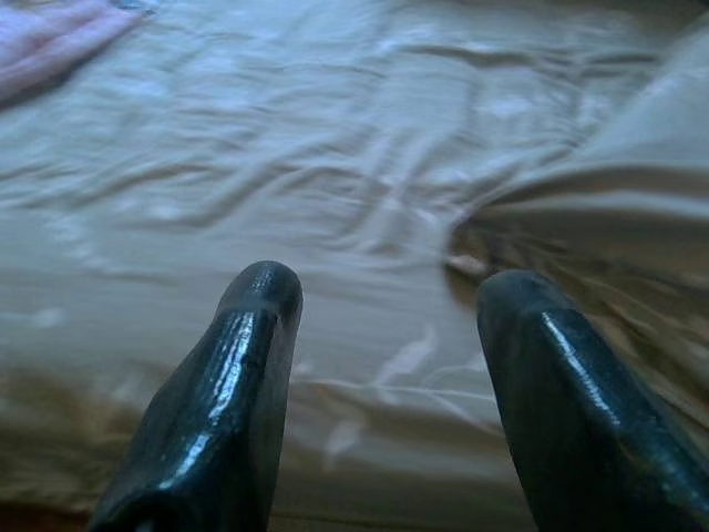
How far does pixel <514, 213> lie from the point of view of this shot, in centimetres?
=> 37.4 centimetres.
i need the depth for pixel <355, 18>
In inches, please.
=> 29.6 inches.
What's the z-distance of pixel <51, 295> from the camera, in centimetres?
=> 38.9 centimetres.
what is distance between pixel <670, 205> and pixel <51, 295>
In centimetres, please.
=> 51.2 centimetres.
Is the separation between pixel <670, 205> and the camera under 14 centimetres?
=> No.
